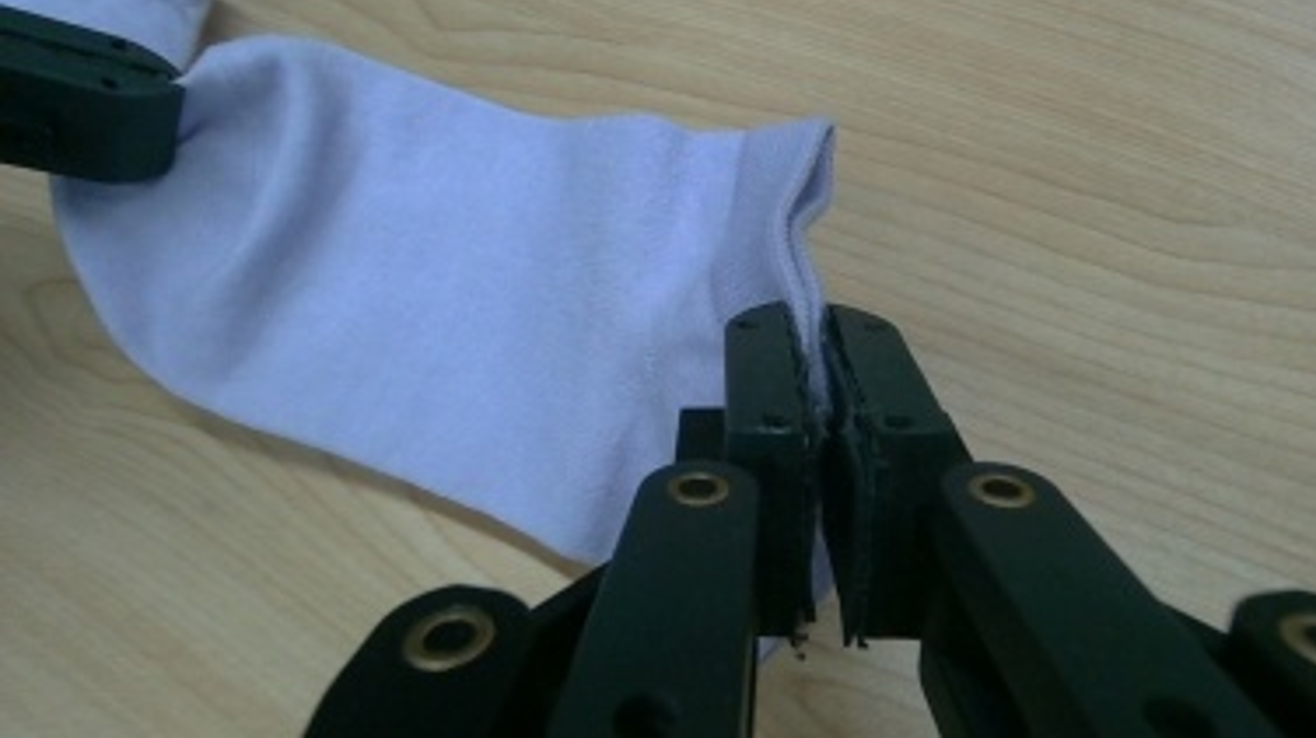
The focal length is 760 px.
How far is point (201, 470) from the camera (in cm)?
16.5
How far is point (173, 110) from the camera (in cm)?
14.7
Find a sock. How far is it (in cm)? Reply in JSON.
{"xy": [428, 274], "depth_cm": 15.9}
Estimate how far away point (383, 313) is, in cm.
15.7
